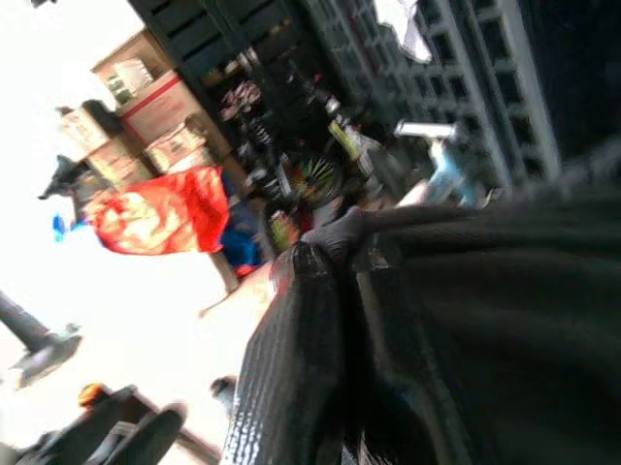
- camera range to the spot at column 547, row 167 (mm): 1001
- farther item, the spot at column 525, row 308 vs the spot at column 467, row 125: spot at column 467, row 125
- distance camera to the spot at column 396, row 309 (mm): 66
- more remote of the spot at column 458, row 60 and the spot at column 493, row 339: spot at column 458, row 60
